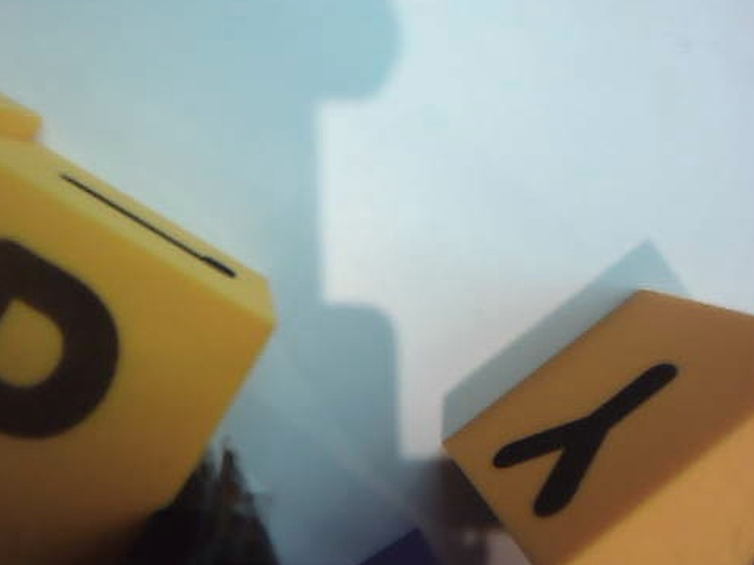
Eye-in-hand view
Are my fingertips within 2 cm of the yellow block located at x=11, y=356? Return JSON.
Answer:
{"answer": false}
